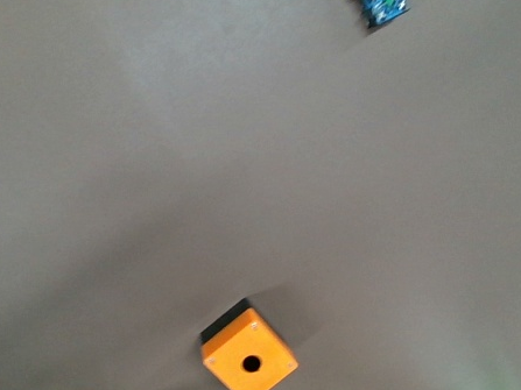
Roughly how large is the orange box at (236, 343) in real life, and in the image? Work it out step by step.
Real size ≈ 9.3 cm
Opposite edges: (217, 321), (272, 386)
Size in the image = √((272 − 217)² + (386 − 321)²) = 85 px
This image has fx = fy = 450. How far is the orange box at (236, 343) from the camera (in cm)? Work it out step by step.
Distance = focal length × real size / size in the image = 450 × 9.3 / 85 = 49.2 cm
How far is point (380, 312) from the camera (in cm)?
55.6
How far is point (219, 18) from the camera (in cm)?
43.0
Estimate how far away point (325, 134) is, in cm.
48.0
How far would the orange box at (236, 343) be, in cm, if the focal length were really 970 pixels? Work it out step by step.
Distance = focal length × real size / size in the image = 970 × 9.3 / 85 = 106.1 cm
